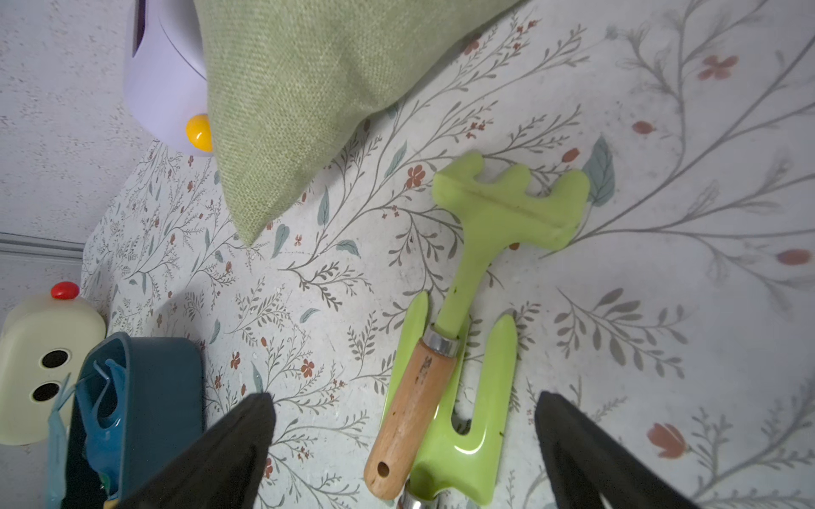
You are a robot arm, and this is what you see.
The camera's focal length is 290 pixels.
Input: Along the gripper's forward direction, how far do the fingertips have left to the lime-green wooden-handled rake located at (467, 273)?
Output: 6 cm.
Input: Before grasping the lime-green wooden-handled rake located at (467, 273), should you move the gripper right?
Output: Yes.
